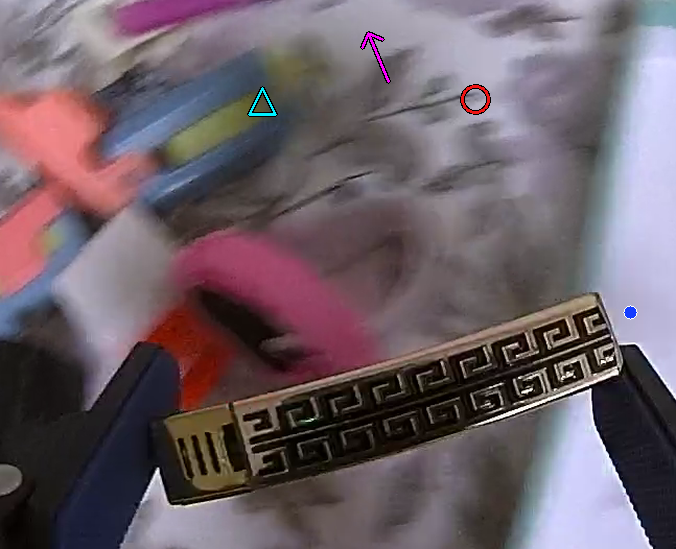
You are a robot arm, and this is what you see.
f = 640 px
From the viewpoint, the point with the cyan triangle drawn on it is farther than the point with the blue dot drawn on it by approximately 44 millimetres.
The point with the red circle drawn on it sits 228 millimetres from the camera.
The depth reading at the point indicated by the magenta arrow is 252 millimetres.
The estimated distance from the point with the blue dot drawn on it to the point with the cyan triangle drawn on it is 146 millimetres.
